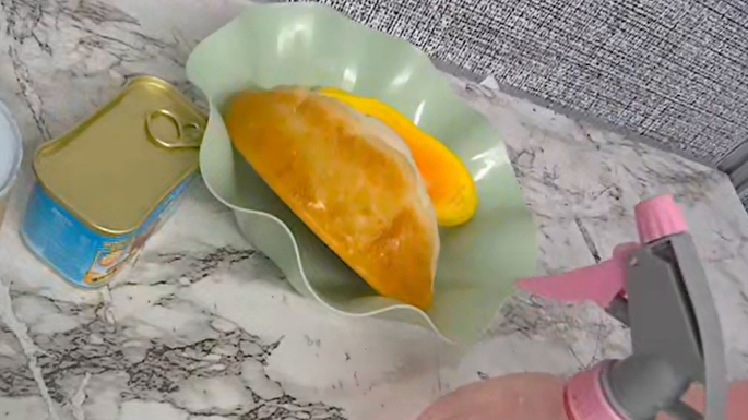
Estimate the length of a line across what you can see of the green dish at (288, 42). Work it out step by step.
Real span ≈ 21.1 cm
Opposite edges: (221, 28), (498, 313)
Apparent span = √((498 - 221)² + (313 - 28)²) = 397 px
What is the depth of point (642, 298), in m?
0.260
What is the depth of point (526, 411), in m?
0.291
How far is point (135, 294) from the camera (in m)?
0.351
